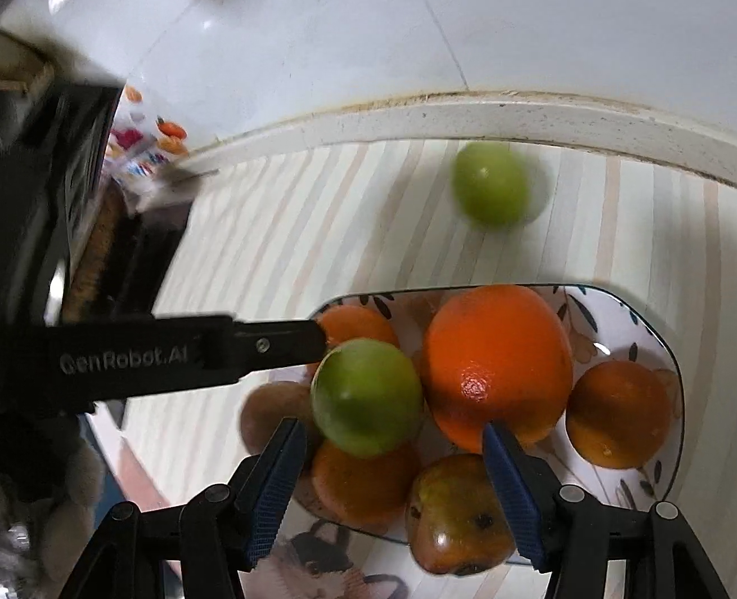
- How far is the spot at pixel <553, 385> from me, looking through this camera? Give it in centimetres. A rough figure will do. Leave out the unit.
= 13
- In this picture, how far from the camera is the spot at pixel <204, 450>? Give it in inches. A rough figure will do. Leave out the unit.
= 12
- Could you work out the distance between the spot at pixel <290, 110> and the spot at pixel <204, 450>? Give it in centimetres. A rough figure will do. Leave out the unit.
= 38
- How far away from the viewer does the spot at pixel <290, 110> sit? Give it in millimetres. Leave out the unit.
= 339
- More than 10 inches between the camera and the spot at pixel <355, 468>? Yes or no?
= no
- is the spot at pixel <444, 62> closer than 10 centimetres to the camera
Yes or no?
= no
